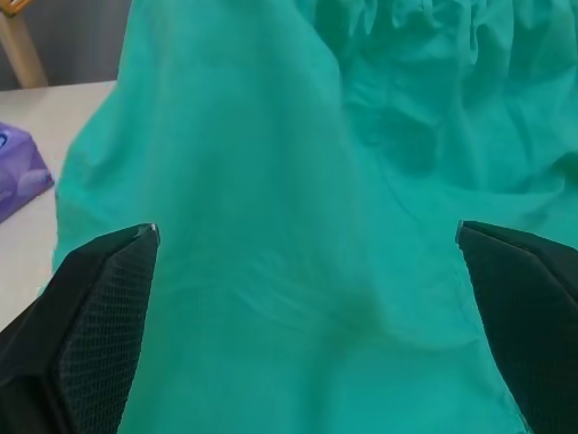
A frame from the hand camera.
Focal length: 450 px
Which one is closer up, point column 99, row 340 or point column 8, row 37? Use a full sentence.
Between point column 99, row 340 and point column 8, row 37, the lens is nearest to point column 99, row 340.
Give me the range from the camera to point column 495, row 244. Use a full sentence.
Point column 495, row 244 sits 9.3 centimetres from the camera.
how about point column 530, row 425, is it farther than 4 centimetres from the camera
yep
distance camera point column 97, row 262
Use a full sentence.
The estimated depth of point column 97, row 262 from the camera is 7.6 centimetres.
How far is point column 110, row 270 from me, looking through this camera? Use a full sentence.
The depth at point column 110, row 270 is 7.8 centimetres.
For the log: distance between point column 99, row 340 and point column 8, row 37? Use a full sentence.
Going straight from point column 99, row 340 to point column 8, row 37 covers 67.8 centimetres.
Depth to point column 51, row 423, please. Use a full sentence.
Relative to the camera, point column 51, row 423 sits at a depth of 6.2 centimetres.
